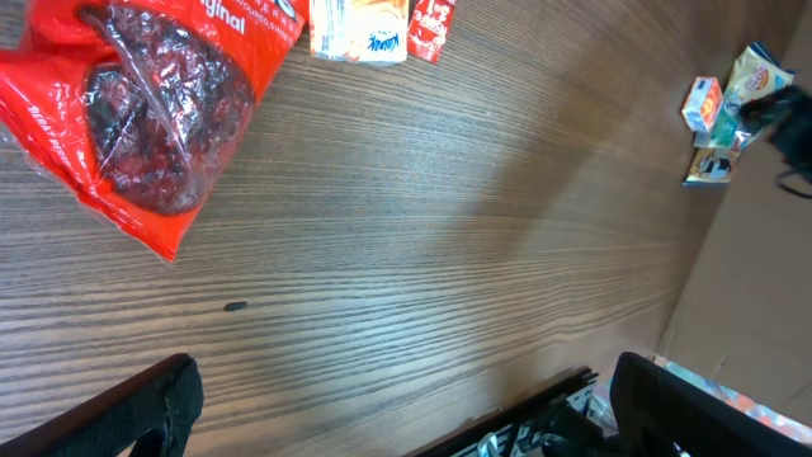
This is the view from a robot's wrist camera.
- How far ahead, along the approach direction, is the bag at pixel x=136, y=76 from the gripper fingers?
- 0.078m.
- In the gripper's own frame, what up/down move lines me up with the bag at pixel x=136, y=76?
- Up by 0.058m.
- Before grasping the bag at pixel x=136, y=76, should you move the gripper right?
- No.
